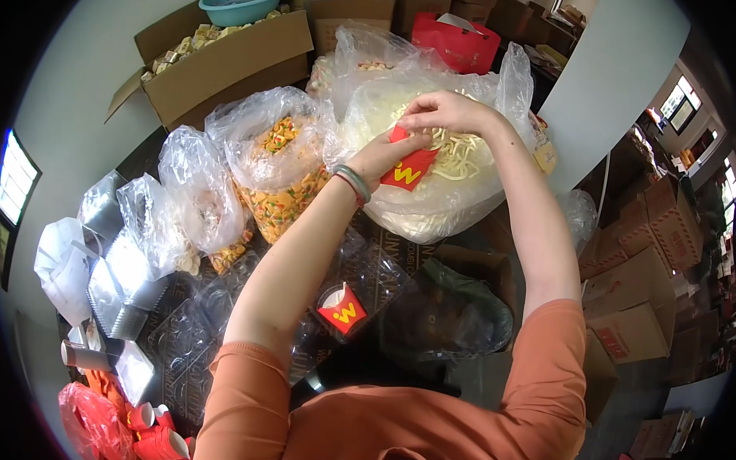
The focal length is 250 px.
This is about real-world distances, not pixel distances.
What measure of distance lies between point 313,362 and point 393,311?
496mm

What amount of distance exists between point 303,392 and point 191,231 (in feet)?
1.690

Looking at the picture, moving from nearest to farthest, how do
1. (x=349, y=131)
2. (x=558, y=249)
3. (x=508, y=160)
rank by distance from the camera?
(x=558, y=249) → (x=508, y=160) → (x=349, y=131)

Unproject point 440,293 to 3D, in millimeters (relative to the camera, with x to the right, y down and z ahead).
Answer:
(242, 213, 783)

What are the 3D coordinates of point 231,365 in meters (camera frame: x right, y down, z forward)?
(-0.131, 0.127, 0.182)

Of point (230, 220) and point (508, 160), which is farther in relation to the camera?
point (230, 220)

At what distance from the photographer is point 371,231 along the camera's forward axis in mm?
578

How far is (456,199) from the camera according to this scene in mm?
362

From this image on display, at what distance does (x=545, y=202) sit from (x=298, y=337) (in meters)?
0.483

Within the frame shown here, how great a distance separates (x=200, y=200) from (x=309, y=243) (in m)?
0.373

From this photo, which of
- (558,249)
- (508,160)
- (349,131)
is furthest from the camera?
(349,131)

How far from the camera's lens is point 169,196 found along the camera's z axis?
424mm

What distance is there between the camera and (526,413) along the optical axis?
15.4 centimetres

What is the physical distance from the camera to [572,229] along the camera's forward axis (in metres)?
0.985

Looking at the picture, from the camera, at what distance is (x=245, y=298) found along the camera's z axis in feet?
0.788

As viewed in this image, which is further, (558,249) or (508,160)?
(508,160)

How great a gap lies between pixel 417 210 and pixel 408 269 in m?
0.221

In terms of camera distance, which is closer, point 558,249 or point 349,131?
point 558,249

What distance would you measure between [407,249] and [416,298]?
1.400ft

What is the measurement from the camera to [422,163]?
35.0 cm

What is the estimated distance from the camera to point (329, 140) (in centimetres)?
36.5

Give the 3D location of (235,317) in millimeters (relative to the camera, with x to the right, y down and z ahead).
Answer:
(-146, 95, 230)

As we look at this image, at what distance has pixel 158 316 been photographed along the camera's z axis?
44.6 centimetres
